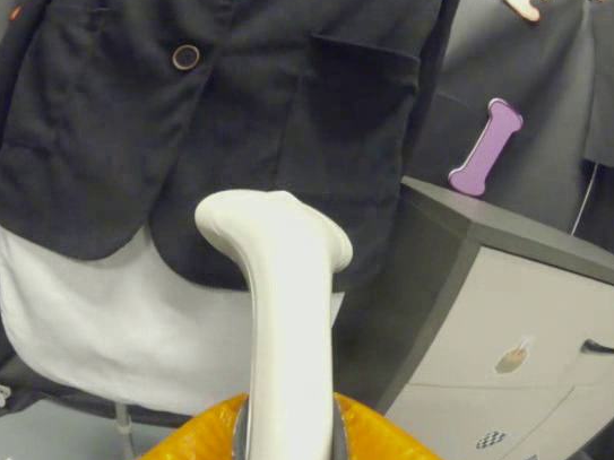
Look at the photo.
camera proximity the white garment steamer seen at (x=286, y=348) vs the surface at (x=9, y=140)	the white garment steamer seen at (x=286, y=348)
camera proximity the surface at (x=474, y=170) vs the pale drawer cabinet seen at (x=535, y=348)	the pale drawer cabinet seen at (x=535, y=348)
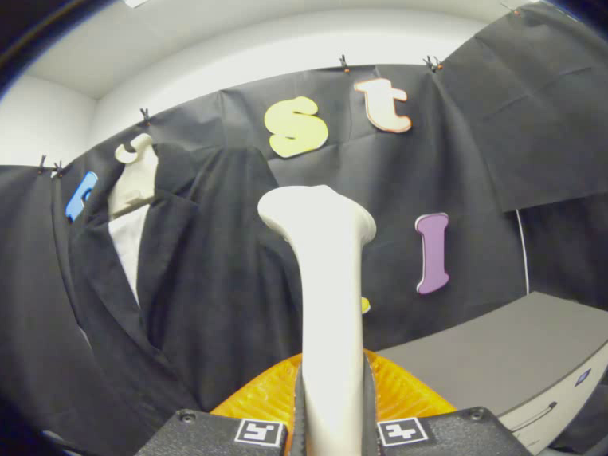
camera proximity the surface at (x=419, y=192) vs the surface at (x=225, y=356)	the surface at (x=225, y=356)
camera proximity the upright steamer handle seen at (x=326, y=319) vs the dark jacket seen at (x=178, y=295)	the upright steamer handle
